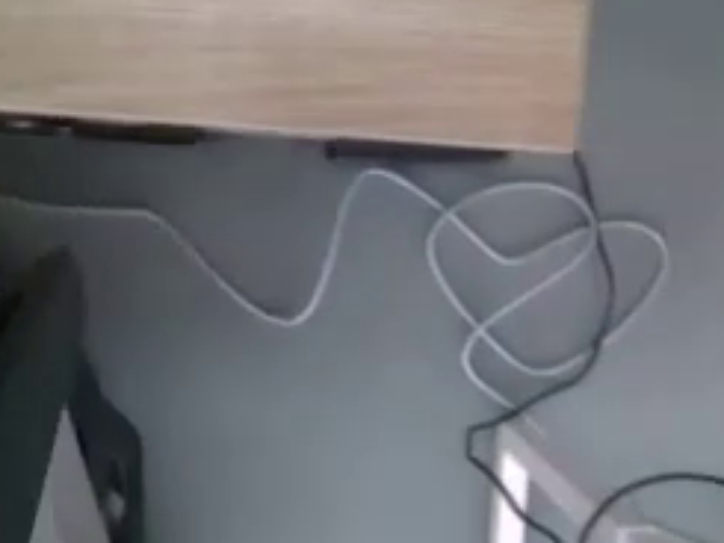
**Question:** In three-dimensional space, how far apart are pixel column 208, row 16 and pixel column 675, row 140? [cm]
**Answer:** 93.5 cm

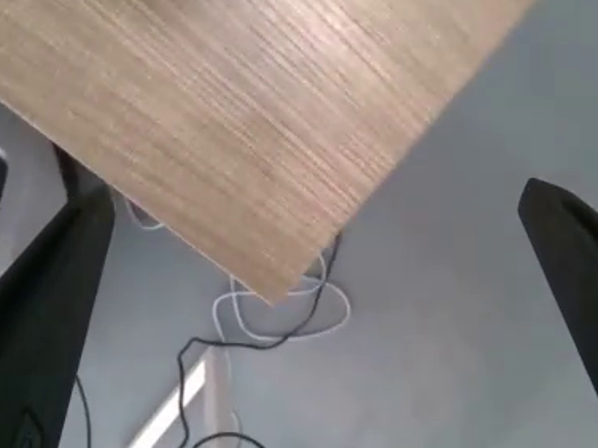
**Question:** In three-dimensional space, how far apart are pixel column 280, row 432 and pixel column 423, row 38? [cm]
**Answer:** 101.5 cm

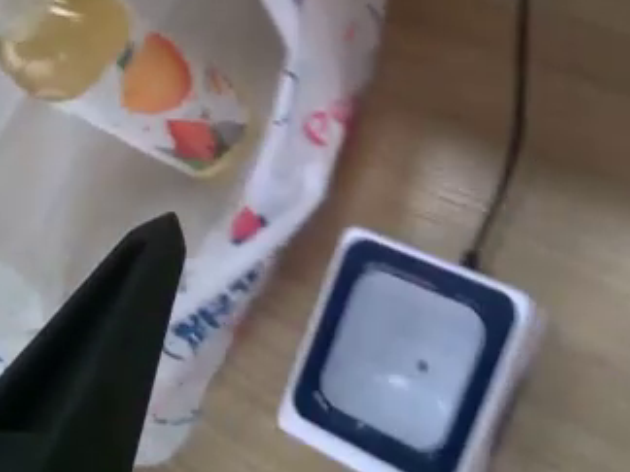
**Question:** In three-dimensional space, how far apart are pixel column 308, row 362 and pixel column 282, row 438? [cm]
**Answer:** 8.1 cm

